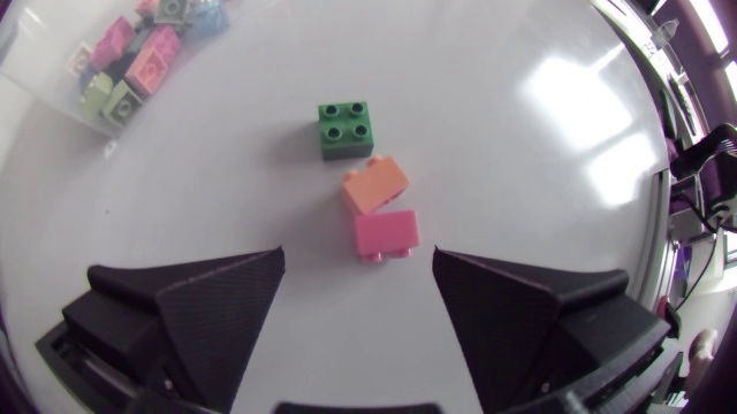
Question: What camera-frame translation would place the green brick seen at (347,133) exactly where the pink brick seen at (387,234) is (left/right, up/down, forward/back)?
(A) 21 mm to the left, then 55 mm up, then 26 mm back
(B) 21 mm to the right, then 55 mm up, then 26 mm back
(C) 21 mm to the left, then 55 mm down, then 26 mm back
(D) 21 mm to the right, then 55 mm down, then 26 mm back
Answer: D

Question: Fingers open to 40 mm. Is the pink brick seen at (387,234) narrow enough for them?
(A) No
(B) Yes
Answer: B

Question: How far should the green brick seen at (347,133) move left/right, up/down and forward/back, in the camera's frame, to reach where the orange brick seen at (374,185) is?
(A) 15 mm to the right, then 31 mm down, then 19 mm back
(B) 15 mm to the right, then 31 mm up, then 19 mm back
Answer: A

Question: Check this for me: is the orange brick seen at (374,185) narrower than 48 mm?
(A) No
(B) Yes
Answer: B

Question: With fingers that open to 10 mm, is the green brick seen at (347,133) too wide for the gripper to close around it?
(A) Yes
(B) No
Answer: A

